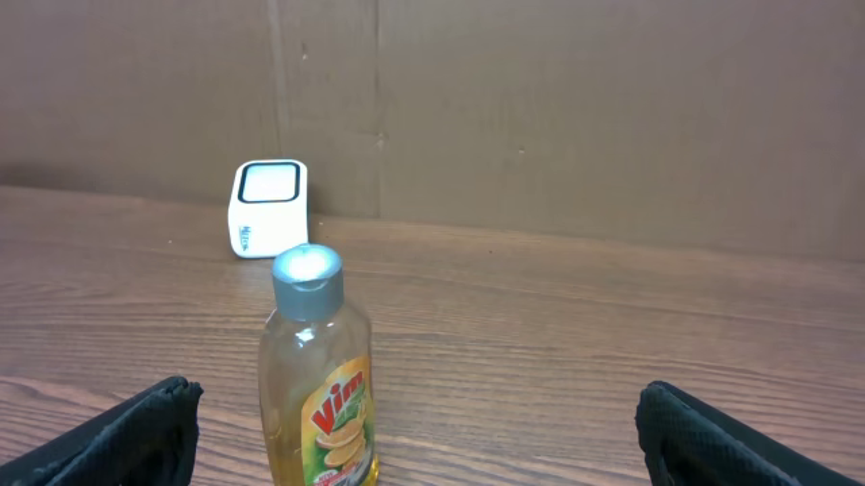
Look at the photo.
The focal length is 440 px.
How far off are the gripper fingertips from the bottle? Roughly 11.6 centimeters
